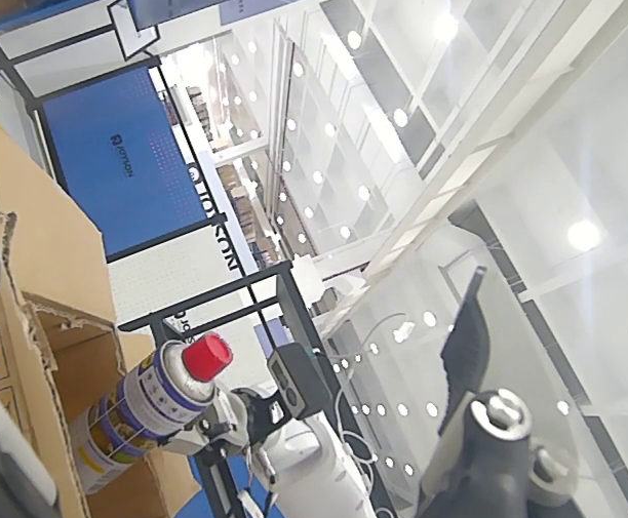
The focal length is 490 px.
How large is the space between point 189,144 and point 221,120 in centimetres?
213.2

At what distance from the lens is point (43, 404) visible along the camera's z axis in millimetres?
259

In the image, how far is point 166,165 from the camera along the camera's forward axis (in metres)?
3.58

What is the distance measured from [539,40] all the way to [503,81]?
0.49m

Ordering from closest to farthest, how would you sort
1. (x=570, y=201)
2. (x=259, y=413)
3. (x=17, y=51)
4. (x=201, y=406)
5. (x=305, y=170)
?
1. (x=201, y=406)
2. (x=259, y=413)
3. (x=17, y=51)
4. (x=570, y=201)
5. (x=305, y=170)

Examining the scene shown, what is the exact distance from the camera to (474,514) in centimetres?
7.1

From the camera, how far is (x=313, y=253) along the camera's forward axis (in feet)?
21.29

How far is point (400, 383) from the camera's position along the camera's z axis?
21.825 ft

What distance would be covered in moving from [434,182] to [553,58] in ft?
5.62

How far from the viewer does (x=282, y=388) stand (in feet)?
1.56

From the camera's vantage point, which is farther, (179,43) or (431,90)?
(431,90)

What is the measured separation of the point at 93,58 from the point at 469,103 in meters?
3.77

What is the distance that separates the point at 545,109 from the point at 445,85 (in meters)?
1.02

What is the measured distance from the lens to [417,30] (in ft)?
16.88

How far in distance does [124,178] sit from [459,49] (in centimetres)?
367.6

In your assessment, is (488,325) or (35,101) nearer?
(488,325)

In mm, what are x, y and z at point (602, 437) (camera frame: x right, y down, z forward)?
(3079, 1909, 5660)

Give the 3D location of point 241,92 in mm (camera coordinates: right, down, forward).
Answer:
(-840, -1950, 5676)

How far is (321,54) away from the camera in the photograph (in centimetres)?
552.4

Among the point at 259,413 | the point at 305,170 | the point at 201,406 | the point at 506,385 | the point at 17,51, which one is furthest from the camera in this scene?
the point at 305,170

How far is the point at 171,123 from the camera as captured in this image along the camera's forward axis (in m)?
3.68

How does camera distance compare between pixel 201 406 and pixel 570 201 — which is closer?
pixel 201 406

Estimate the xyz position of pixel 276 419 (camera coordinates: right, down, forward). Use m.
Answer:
(-0.040, 0.170, 0.522)
